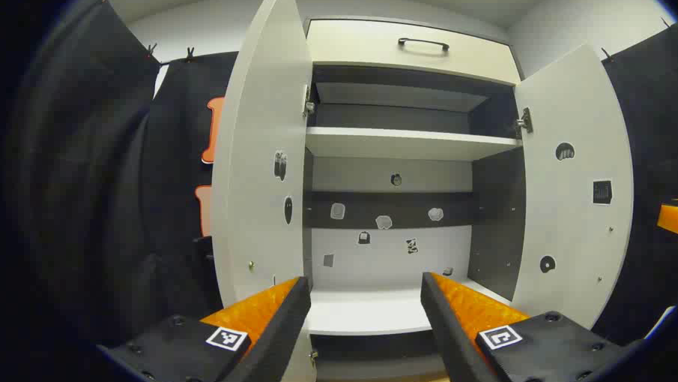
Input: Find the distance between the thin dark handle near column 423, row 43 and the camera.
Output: 0.42m.
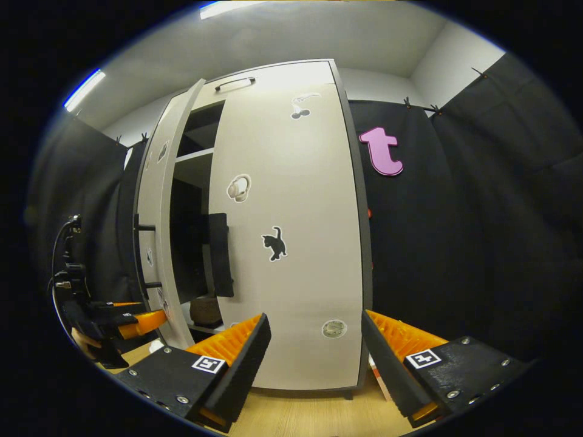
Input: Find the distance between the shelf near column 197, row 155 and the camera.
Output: 0.43m.
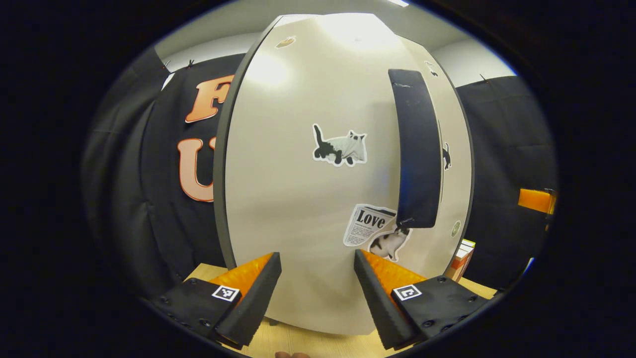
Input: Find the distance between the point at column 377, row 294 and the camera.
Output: 0.07m.
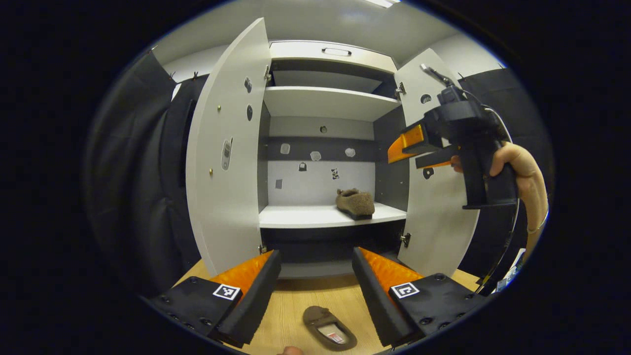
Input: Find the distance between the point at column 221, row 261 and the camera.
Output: 0.18m.
